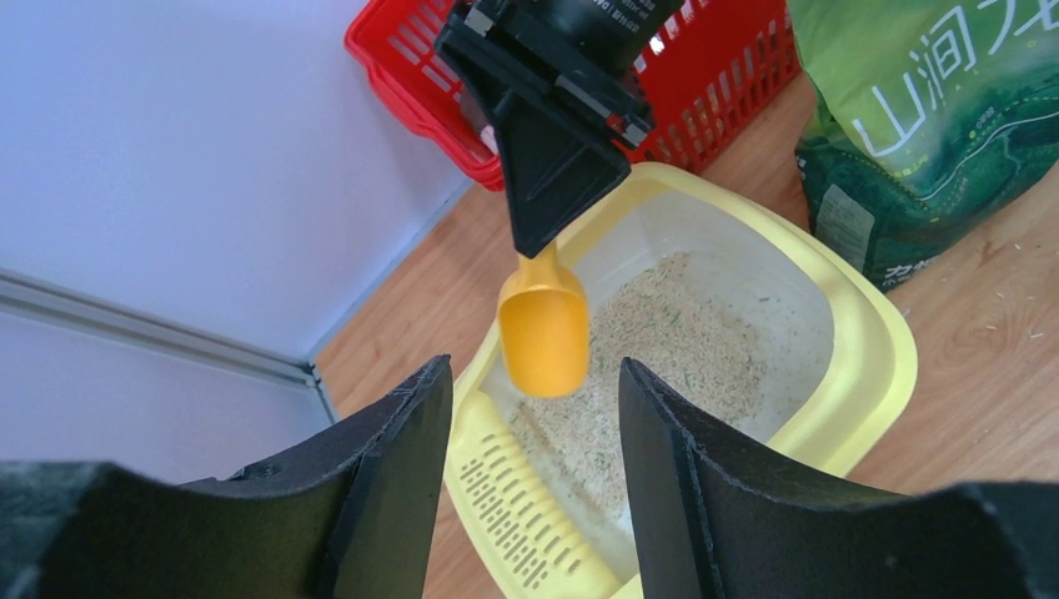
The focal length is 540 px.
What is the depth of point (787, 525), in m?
0.050
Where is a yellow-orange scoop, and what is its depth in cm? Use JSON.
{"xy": [542, 311], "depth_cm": 33.0}
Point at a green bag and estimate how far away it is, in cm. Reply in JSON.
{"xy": [928, 142], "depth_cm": 31.9}
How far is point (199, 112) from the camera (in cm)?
54.2
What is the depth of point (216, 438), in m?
0.604
